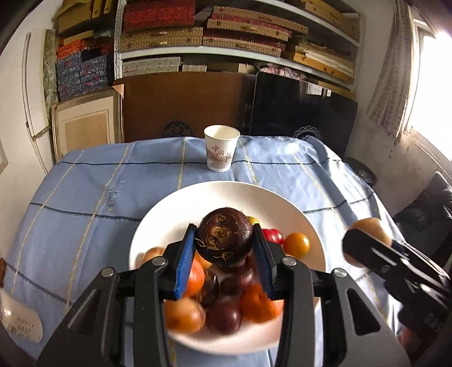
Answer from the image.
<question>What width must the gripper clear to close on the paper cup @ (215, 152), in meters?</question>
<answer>0.058 meters</answer>
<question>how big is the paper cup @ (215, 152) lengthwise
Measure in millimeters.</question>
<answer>Maybe 104 millimeters.</answer>
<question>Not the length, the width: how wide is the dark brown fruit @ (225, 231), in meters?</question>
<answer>Just about 0.036 meters.</answer>
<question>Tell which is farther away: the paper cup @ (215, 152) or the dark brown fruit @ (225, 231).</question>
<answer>The paper cup is deeper.</answer>
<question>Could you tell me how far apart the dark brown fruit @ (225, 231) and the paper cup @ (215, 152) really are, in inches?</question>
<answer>approx 10.0 inches</answer>
